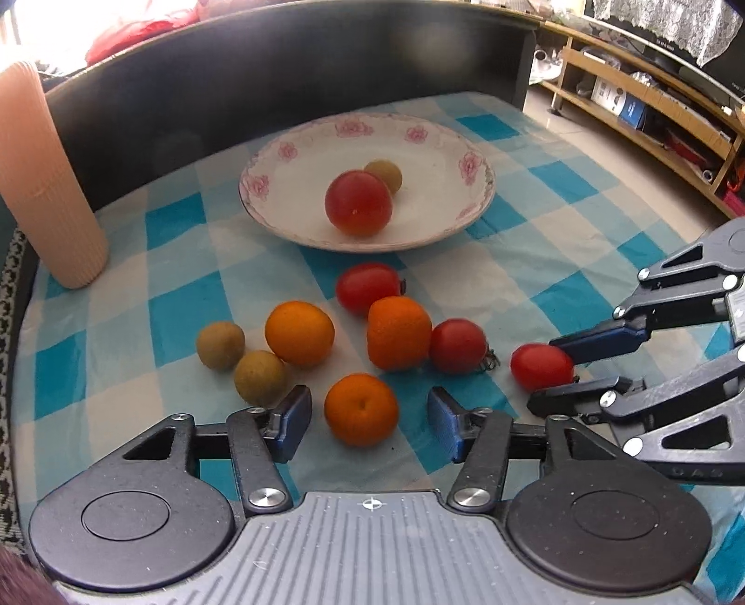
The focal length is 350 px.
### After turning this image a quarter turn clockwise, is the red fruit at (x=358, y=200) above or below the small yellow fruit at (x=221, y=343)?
Below.

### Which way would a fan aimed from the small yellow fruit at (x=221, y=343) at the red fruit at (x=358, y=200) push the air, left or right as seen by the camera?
Right.

